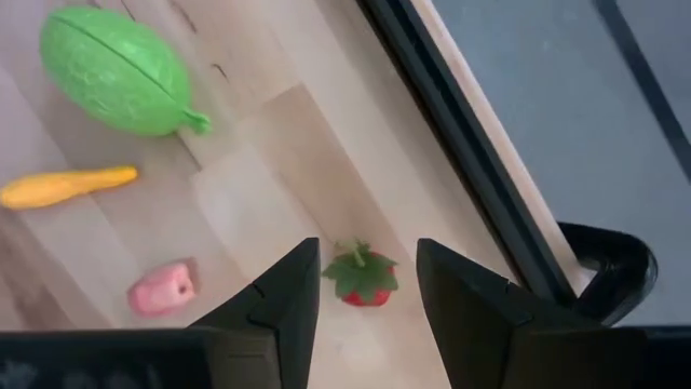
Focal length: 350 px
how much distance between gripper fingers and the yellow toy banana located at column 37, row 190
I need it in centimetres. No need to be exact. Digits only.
18
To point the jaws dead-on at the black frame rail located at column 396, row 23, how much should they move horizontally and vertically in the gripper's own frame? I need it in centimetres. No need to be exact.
right: 2, up: 8
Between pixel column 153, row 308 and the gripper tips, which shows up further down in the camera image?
Pixel column 153, row 308
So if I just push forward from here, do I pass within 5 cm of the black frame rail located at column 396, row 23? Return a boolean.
False
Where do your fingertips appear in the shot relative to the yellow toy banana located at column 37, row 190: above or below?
Below
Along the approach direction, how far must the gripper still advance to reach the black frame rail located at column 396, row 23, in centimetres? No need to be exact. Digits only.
12
